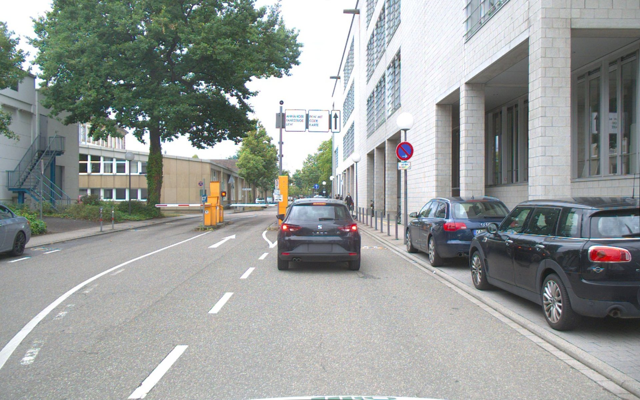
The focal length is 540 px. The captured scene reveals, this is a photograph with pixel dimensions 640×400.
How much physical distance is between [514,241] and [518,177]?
547 inches

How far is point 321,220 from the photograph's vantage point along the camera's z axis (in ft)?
34.5

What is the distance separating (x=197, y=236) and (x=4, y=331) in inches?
585

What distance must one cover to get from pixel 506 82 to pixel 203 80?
84.0 feet

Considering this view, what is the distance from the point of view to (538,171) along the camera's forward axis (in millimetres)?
11653

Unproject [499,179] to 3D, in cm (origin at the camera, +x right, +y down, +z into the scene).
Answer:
(725, -69, 2238)

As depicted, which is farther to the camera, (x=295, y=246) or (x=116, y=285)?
(x=295, y=246)

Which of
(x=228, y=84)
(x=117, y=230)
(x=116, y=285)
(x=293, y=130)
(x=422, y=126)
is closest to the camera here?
(x=116, y=285)

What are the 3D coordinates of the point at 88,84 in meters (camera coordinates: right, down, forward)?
(-12.99, -5.90, 29.55)

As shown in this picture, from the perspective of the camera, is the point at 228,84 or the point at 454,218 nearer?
the point at 454,218

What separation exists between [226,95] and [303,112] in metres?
17.9

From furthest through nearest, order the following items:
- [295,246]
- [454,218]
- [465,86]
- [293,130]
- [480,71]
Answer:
[293,130], [465,86], [480,71], [454,218], [295,246]

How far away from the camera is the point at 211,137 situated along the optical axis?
41.5 metres

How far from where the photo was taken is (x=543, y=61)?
11460 mm

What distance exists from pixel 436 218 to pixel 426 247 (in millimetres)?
851

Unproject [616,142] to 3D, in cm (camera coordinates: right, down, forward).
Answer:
(752, -134, 1388)

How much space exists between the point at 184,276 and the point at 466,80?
1088 cm

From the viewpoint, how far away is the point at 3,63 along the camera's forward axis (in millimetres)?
17085

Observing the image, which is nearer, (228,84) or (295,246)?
(295,246)

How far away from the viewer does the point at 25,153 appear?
109ft

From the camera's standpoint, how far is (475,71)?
52.4 ft

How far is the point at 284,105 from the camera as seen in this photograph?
26515 mm

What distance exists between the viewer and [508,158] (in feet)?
70.8
